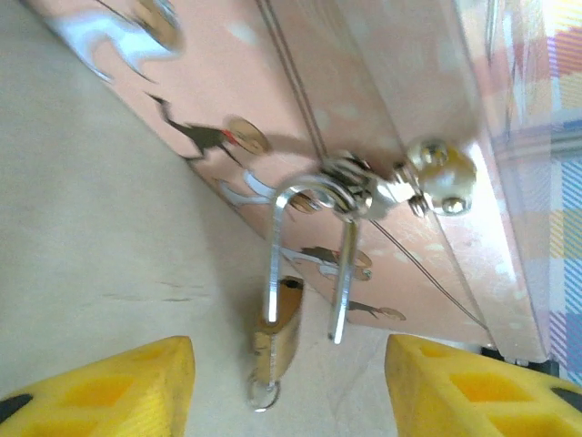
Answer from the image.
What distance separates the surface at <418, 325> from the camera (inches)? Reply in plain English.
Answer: In this image, the depth of the surface at <418, 325> is roughly 6.2 inches.
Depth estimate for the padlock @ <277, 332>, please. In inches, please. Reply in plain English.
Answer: The image puts the padlock @ <277, 332> at a depth of 4.5 inches.
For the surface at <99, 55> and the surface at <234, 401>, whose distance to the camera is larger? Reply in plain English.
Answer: Seen from the camera, of the surface at <99, 55> and the surface at <234, 401> the further one is the surface at <234, 401>.
